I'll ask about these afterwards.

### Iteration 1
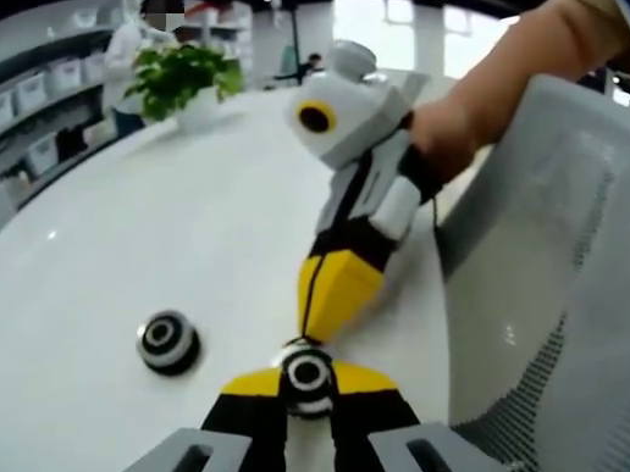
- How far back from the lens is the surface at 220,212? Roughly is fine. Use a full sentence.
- Looking through the camera, the surface at 220,212 is about 0.28 m away.
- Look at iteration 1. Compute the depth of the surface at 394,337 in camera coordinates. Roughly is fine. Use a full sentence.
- The camera's distance to the surface at 394,337 comes out to 0.15 m.

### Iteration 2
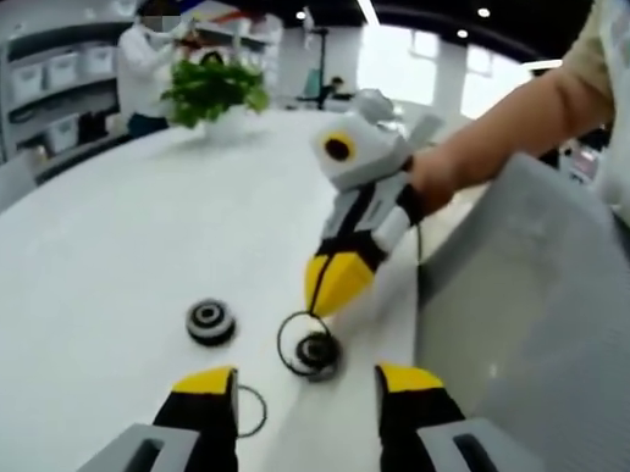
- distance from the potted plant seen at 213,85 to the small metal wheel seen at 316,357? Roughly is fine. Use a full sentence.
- Between the potted plant seen at 213,85 and the small metal wheel seen at 316,357, the distance is 0.76 m.
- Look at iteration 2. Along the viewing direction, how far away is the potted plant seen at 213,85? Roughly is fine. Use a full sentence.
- The potted plant seen at 213,85 is at a depth of 0.63 m.
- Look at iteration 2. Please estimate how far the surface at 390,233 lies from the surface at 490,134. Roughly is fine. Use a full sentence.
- The direct distance between the surface at 390,233 and the surface at 490,134 works out to 0.19 m.
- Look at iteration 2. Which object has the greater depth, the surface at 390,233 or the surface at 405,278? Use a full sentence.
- In terms of distance to the camera, between the surface at 390,233 and the surface at 405,278 the larger belongs to the surface at 405,278.
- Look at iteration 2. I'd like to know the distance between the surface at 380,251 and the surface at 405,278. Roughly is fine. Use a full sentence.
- From the surface at 380,251 to the surface at 405,278 it is 0.13 m.
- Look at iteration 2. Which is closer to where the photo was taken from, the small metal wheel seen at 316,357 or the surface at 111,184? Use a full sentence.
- Weighing the small metal wheel seen at 316,357 against the surface at 111,184 for camera distance, the nearer is the small metal wheel seen at 316,357.
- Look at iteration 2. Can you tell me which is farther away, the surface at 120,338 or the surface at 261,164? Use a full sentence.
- From the camera's viewpoint, the farther of the surface at 120,338 and the surface at 261,164 is the surface at 261,164.
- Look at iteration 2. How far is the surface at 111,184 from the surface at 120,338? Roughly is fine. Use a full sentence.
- A string stretched from the surface at 111,184 to the surface at 120,338 would measure 0.51 m.
